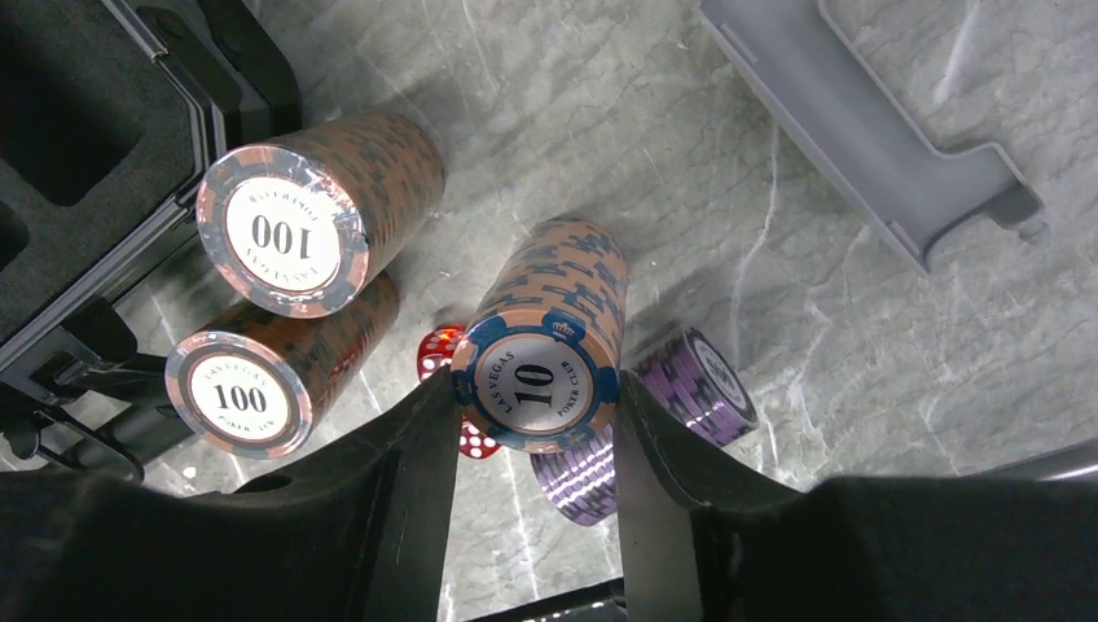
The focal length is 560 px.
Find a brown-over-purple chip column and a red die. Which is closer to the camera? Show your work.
Brown-over-purple chip column: pixel (317, 197), depth ≈ 11.8 cm
Red die: pixel (433, 344), depth ≈ 19.7 cm
Compare the depths: 11.8 < 19.7
Closer to the camera: brown-over-purple chip column
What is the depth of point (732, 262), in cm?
18.4
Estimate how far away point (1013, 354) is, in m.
0.187
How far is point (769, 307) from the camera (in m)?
0.189
